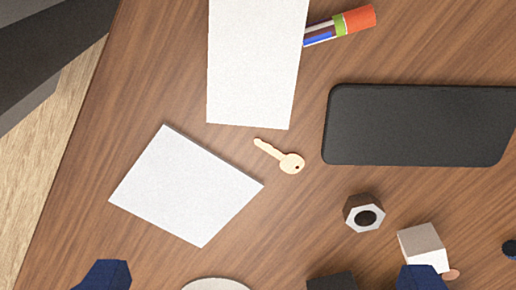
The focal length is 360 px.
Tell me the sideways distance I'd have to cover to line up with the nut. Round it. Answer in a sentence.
With respect to the gripper tips, the lateral displacement of the nut is 0.10 metres right.
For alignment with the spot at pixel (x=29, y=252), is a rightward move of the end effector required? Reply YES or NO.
NO.
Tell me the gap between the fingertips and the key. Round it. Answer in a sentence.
The Euclidean distance from the gripper fingertips to the key is 0.18 metres.
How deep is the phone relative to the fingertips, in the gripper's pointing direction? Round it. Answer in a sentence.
In the pointing direction, the distance still to close between the jaws and the phone is 0.16 metres.
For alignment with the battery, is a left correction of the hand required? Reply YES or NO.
NO.
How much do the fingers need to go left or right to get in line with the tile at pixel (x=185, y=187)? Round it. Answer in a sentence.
The sideways correction needed to align the end effector with the tile at pixel (x=185, y=187) is 0.07 metres left.
